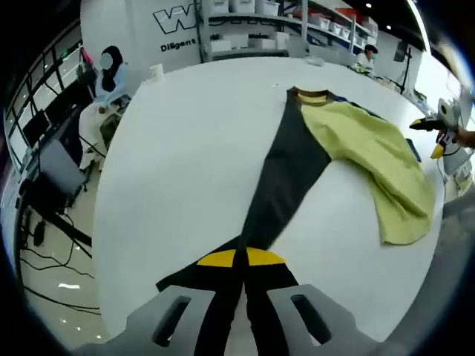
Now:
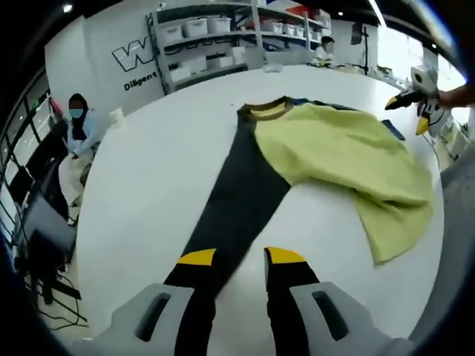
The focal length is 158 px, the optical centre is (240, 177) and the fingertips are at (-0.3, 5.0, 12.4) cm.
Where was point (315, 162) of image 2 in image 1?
[351, 146]
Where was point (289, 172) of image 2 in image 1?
[330, 148]
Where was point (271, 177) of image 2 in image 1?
[316, 149]
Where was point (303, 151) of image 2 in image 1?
[342, 135]
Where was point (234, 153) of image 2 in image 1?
[285, 122]
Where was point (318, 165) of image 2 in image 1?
[353, 148]
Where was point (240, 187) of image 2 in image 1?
[291, 149]
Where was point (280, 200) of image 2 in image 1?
[323, 169]
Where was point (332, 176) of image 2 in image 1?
[363, 160]
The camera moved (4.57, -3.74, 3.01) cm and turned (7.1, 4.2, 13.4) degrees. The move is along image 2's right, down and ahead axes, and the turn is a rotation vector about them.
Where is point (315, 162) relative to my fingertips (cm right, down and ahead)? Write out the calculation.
Match in image 1: (351, 146)
Lens distortion: too large to triangulate
Depth by eye ≈ 17.7 cm
Right of the camera ≈ 9.2 cm
Down from the camera ≈ -1.8 cm
From the fingertips = (right, down, depth) - fingertips = (9.2, -1.8, 17.7) - (-0.3, 5.0, 12.4) = (9.5, -6.8, 5.3) cm
Would the fingertips close on that exact spot? no
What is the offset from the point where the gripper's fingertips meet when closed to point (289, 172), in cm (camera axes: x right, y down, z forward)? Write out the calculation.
Match in image 1: (330, 148)
Lens distortion: too large to triangulate
Depth by eye ≈ 19.0 cm
Right of the camera = (x - centre x) * depth / focal length = (289 - 240) * 19.0 / 158 = 5.9 cm
Down from the camera = (y - centre y) * depth / focal length = (172 - 177) * 19.0 / 158 = -0.6 cm
From the fingertips = (right, down, depth) - fingertips = (5.9, -0.6, 19.0) - (-0.3, 5.0, 12.4) = (6.2, -5.6, 6.6) cm
Would the fingertips close on that exact spot? no
